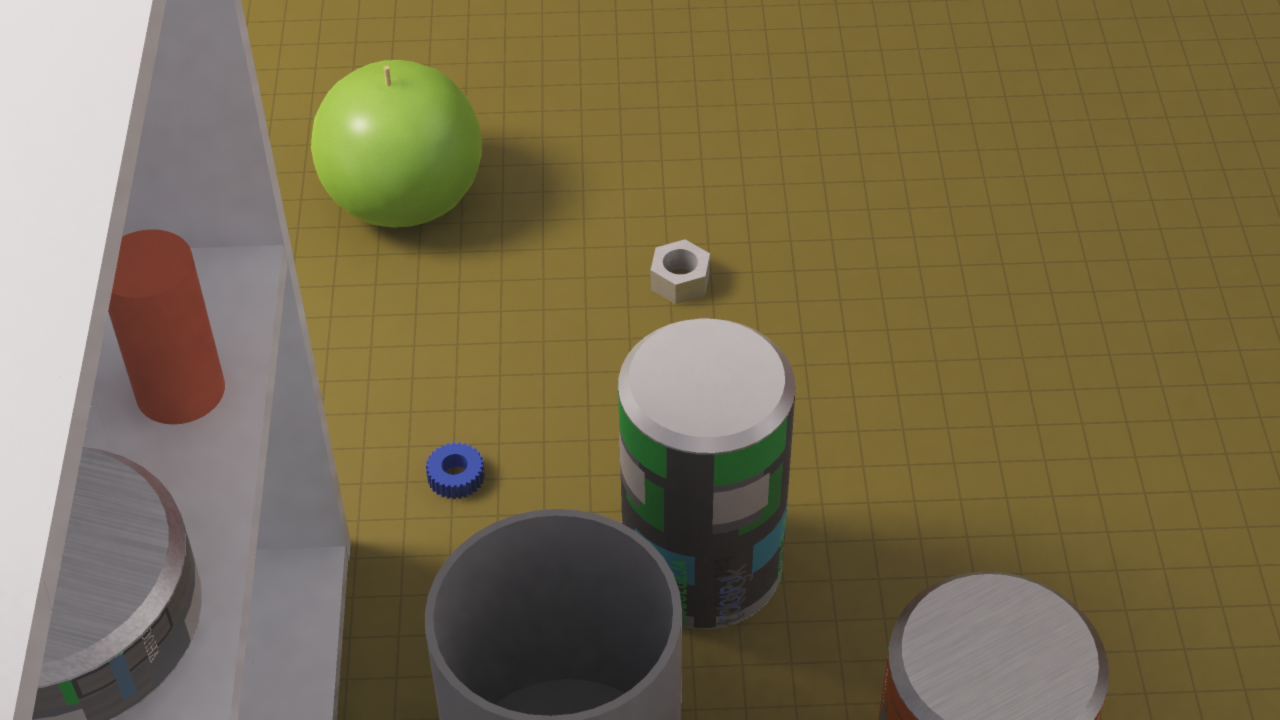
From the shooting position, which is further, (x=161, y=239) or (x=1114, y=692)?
(x=1114, y=692)

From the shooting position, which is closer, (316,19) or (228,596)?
(228,596)

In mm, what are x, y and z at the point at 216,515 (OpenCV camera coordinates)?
(-131, 48, 619)

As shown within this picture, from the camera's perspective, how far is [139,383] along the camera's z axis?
24.88 inches

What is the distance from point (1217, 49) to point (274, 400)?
0.558 metres

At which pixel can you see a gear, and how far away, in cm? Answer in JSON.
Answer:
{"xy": [458, 481], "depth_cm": 85.4}

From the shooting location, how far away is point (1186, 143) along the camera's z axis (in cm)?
100.1

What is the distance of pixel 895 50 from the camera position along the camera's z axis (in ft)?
3.449

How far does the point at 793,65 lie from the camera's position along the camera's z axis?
104.4 centimetres

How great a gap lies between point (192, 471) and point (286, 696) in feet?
0.590

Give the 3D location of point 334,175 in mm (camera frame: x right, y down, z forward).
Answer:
(-142, -86, 928)

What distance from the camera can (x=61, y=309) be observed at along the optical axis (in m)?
0.434

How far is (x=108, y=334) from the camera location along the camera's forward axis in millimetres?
670

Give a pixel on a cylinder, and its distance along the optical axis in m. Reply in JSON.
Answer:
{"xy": [164, 328], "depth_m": 0.611}

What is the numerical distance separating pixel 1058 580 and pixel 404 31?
0.466 metres

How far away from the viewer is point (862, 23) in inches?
41.98

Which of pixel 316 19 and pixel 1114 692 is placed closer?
pixel 1114 692

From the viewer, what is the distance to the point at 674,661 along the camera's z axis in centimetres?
68.1

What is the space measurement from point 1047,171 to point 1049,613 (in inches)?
14.12
